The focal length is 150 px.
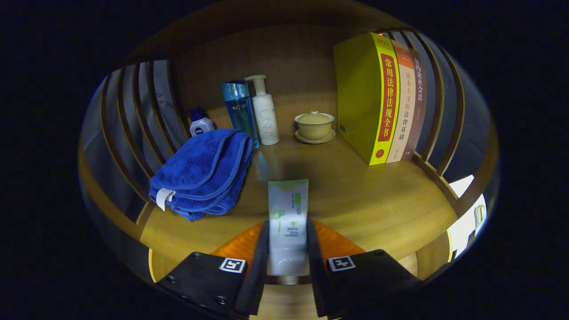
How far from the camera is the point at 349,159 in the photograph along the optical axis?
27.7 cm

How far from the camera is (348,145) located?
1.066 feet

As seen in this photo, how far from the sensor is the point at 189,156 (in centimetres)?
20.6

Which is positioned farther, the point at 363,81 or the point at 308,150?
the point at 308,150

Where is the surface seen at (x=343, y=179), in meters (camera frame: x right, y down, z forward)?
(0.093, 0.026, 0.233)

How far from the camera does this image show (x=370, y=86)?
0.584ft

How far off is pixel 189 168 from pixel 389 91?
34.4 cm

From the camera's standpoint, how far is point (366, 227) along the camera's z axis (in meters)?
0.151

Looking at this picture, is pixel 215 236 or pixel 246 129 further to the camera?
pixel 246 129

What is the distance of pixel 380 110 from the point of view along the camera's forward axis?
0.179m

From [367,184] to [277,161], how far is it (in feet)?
0.600

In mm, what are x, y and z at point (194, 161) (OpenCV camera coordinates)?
(-151, -9, 201)

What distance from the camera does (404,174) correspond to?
21.5 cm

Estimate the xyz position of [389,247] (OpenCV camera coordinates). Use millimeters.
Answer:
(125, 115, 118)

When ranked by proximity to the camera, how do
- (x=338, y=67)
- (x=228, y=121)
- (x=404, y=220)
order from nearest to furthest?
1. (x=404, y=220)
2. (x=338, y=67)
3. (x=228, y=121)

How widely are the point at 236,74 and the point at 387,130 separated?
36.9 centimetres

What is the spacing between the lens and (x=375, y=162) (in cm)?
24.9

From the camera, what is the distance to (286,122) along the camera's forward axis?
14.89 inches

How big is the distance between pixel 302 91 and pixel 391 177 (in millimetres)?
302

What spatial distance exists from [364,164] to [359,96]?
0.154 m

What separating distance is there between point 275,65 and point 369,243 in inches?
17.03

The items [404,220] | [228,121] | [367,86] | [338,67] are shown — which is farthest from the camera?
[228,121]

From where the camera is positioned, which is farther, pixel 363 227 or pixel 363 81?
pixel 363 81
